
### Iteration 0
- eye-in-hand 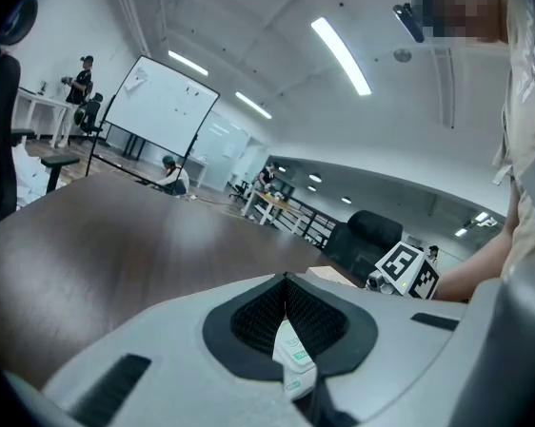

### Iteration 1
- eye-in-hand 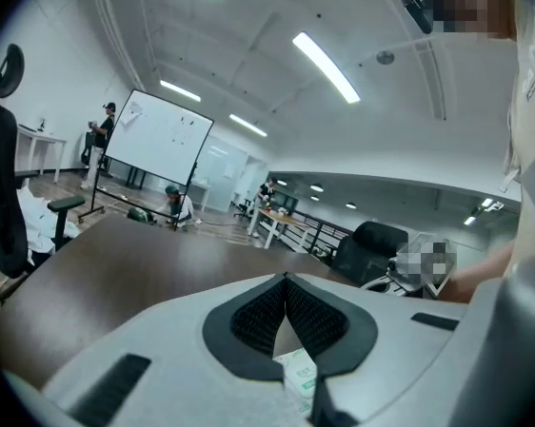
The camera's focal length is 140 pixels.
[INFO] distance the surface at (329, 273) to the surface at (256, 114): 16.4 ft
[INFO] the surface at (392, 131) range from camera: 6.2 ft
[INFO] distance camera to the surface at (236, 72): 8.8 ft
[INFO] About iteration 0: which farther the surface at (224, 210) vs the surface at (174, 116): the surface at (224, 210)
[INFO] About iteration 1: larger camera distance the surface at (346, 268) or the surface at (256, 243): the surface at (256, 243)
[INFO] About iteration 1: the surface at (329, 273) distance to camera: 2.6 ft
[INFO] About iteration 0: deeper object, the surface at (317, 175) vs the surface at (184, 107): the surface at (317, 175)
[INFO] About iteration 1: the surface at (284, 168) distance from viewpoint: 15.6 ft
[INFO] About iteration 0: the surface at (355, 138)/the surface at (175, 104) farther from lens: the surface at (355, 138)
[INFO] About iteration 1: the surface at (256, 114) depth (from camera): 13.6 ft
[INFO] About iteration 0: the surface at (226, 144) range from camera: 14.7 ft
